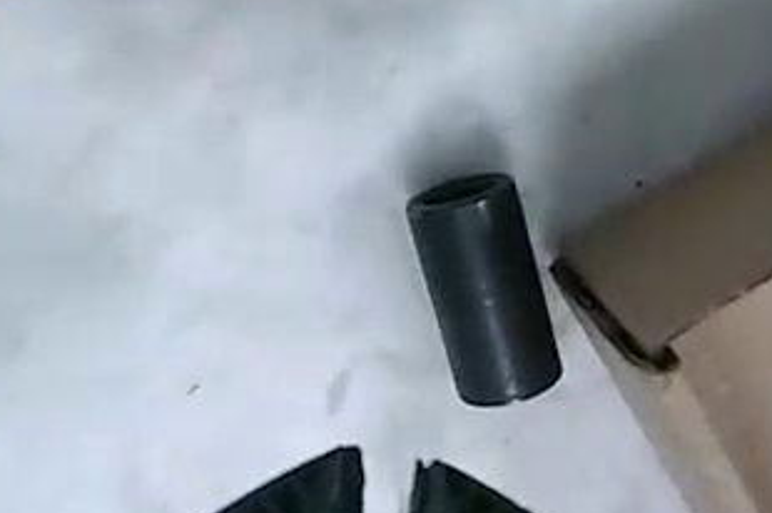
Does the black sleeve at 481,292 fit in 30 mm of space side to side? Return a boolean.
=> True
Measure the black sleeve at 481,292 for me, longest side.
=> Approximately 3.6 cm.
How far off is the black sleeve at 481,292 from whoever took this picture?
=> 17.0 cm, roughly.
